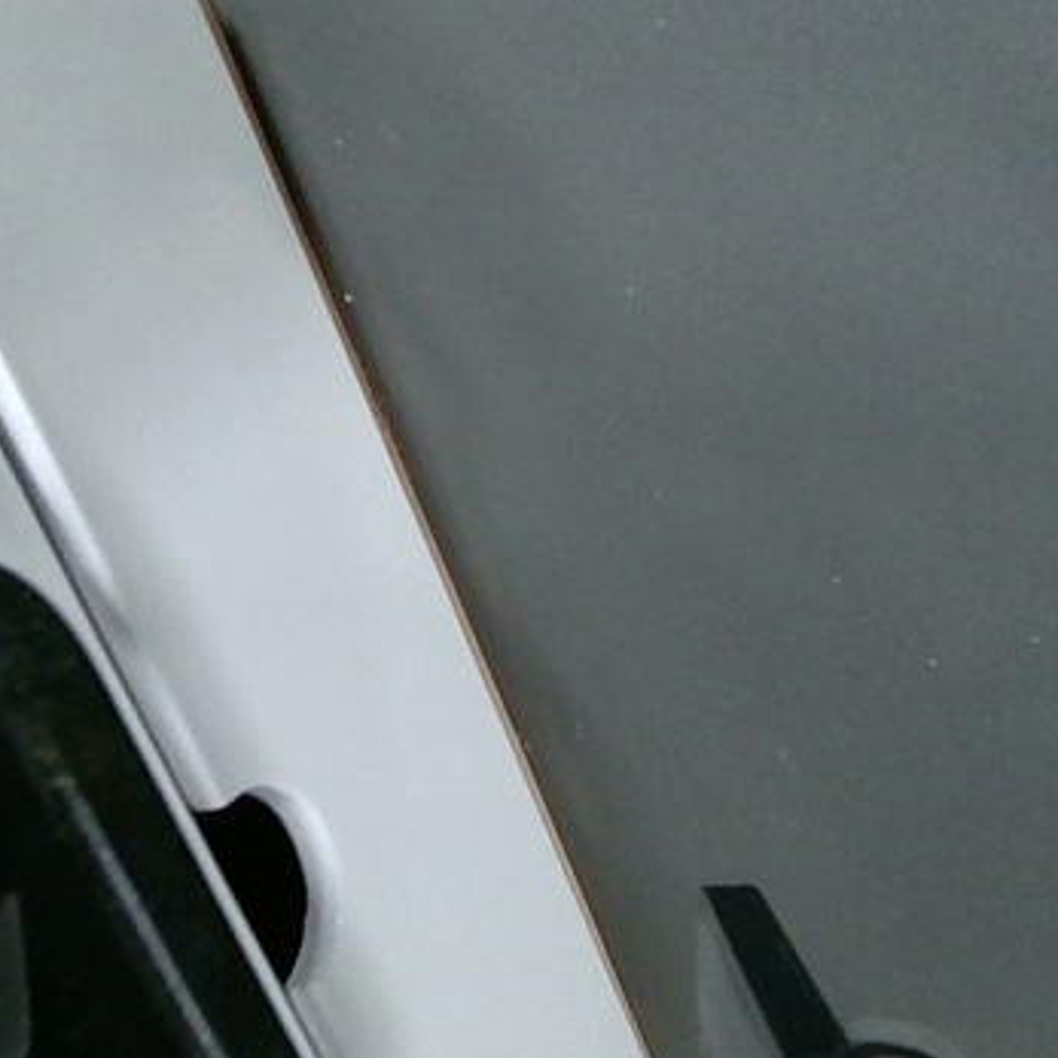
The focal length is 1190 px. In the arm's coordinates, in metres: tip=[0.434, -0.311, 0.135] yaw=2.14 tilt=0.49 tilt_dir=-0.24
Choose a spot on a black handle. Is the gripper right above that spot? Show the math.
Black handle: at (4, 785)
Spot straight below the gripper: (609, 550)
Offset right in the image ≈ -0.041 m
Offset up in the image ≈ 0.033 m (measured parallel to the ground, though from here the point appears below the landing spot)
Image right, in the arm's axes = (cos(yaw), sin(yaw)) = (cos(2.14), sin(2.14)) = (-0.539, 0.842)
Image up, in the arm's axes = (-sin(yaw), cos(yaw)) = (-0.842, -0.539)
Move = offset right × image right + offset up × image up = -0.041 × (-0.539, 0.842) + 0.033 × (-0.842, -0.539) = (-0.006, -0.052) m
New position = tip + move = (0.434, -0.311) + (-0.006, -0.052) = (0.428, -0.363) m
Length of the move = √((-0.006)² + (-0.052)²) = 0.052 m
Lined up (within 0.02 m)? 0.052 ≥ 0.02, so no
